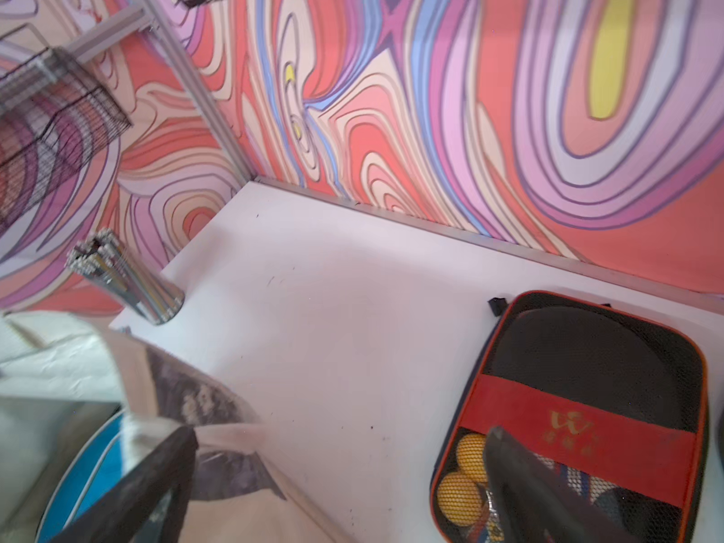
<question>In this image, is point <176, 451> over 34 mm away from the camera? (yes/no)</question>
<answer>Yes.</answer>
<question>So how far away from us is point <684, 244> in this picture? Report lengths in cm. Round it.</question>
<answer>38 cm.</answer>
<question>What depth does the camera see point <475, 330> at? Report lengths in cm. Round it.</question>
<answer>42 cm.</answer>
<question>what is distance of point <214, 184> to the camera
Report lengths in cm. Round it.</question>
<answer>78 cm.</answer>
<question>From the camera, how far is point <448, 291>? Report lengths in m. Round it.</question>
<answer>0.46 m.</answer>
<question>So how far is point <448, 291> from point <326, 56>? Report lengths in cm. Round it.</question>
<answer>38 cm.</answer>
